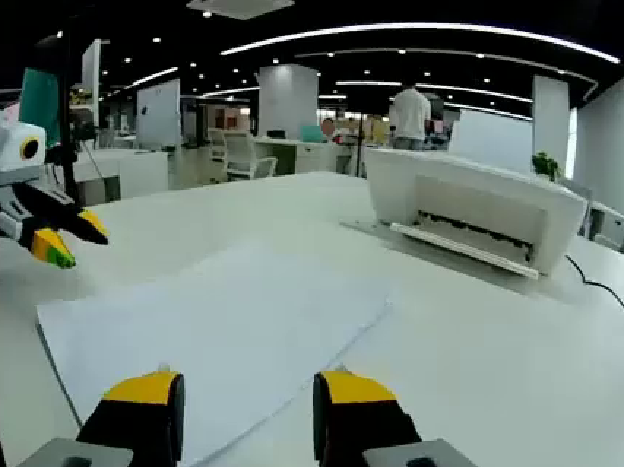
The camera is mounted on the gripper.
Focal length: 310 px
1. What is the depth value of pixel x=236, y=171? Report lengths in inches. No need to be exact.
About 138 inches from the camera.
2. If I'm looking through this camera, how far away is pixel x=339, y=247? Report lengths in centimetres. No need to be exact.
Roughly 48 centimetres.
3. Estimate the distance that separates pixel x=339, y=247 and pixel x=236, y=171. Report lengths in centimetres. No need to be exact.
Close to 325 centimetres.
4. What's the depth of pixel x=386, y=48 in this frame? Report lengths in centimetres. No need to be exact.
Approximately 463 centimetres.
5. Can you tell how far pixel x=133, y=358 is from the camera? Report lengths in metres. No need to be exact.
It's about 0.20 metres away.
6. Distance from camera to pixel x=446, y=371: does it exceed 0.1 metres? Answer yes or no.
Yes
